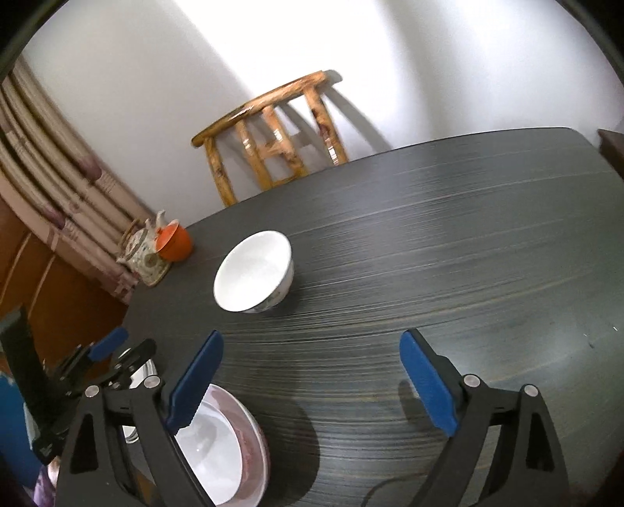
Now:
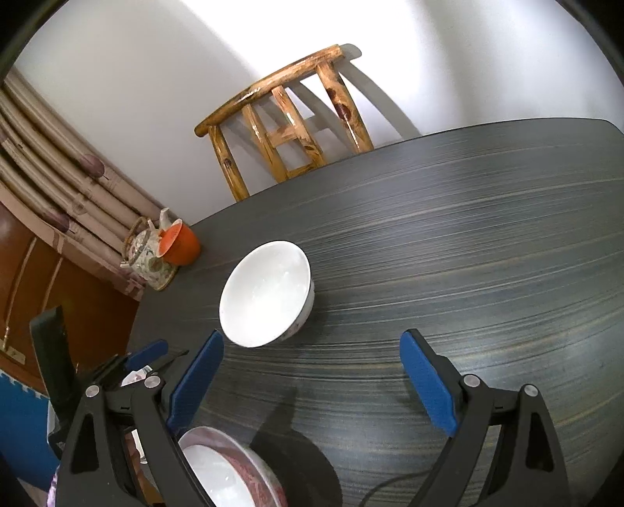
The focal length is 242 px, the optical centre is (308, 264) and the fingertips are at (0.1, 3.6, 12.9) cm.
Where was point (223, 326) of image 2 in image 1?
[215, 298]
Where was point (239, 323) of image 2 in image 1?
[228, 297]
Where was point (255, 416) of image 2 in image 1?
[239, 381]
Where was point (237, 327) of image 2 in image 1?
[226, 300]
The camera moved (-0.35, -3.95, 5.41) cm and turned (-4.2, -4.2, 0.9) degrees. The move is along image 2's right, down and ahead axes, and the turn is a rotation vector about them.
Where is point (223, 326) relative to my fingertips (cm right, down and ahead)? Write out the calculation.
In image 1: (215, 298)
Lens distortion: small
Without the rotation = (215, 298) rotated by (4.2, 4.2, -0.9) degrees = (236, 281)
Disparity in y = 281 - 326 = -45 px
Pixels from centre = 281 - 264 = 17 px
Depth = (focal length * move down - pixels from centre * move ahead) / disparity = (242 * (-3.95) - 17 * 5.41) / (-45) = (-955.9 - 91.97) / (-45) = -1047.87 / (-45) = 23.3 cm
Right of the camera: about -8.8 cm
Down from the camera: about 6.4 cm
From the fingertips = (right, down, depth) - fingertips = (-8.8, 6.4, 23.3) - (0.1, 3.6, 12.9) = (-8.9, 2.8, 10.4) cm
Would closing now pinch that exact spot? no
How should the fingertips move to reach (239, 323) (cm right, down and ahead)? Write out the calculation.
In image 1: (228, 297)
Lens distortion: small
Without the rotation = (228, 297) rotated by (4.2, 4.2, -0.9) degrees = (248, 280)
Disparity in y = 280 - 323 = -43 px
Pixels from centre = 280 - 264 = 16 px
Depth = (focal length * move down - pixels from centre * move ahead) / disparity = (242 * (-3.95) - 16 * 5.41) / (-43) = (-955.9 - 86.56) / (-43) = -1042.46 / (-43) = 24.2 cm
Right of the camera: about -7.3 cm
Down from the camera: about 6.2 cm
From the fingertips = (right, down, depth) - fingertips = (-7.3, 6.2, 24.2) - (0.1, 3.6, 12.9) = (-7.4, 2.6, 11.3) cm
Would closing now pinch that exact spot? no
